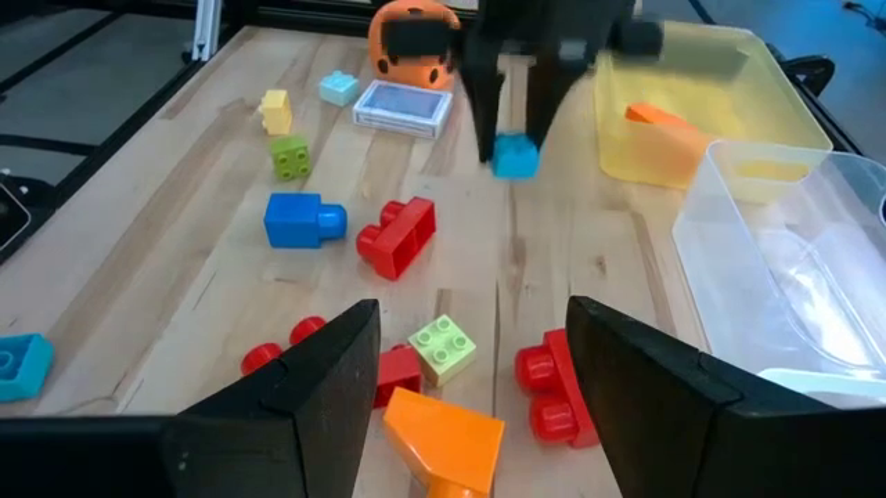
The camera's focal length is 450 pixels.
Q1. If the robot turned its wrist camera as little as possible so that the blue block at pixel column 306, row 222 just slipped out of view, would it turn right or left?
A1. Right

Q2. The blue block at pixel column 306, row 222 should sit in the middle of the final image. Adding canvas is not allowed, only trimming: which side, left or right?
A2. Right

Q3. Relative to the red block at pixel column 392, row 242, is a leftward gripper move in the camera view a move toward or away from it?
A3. Toward

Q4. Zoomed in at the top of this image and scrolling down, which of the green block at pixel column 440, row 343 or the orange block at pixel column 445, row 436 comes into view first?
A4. The green block

